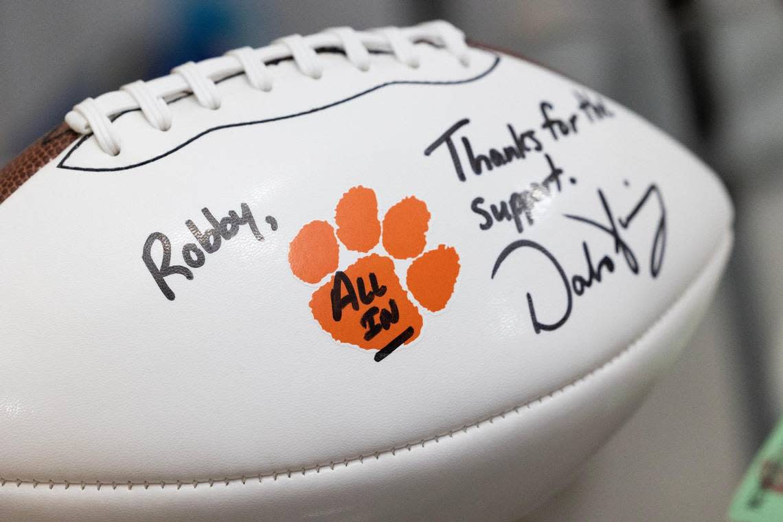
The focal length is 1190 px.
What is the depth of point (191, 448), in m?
0.286
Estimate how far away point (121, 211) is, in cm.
29.8
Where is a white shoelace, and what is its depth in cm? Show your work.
Position in the image: (253, 71)
Opposite edges: (65, 121), (453, 27)
Span in the image = sqrt((453 - 65)^2 + (121 - 27)^2) = 399 px
True span: about 11.0 cm
Depth = focal length * true span / span in the image = 1190 * 11.0 / 399 = 32.8 cm
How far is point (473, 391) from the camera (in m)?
0.302
